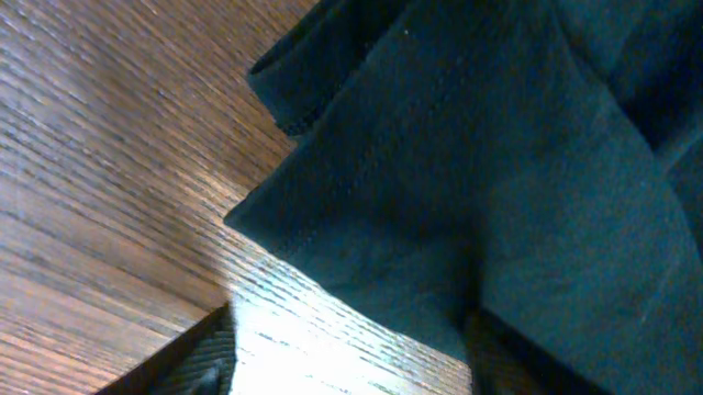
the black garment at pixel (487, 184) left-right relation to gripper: right
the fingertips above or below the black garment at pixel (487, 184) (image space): below
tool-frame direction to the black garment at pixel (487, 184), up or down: up
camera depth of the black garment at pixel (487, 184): 8 centimeters
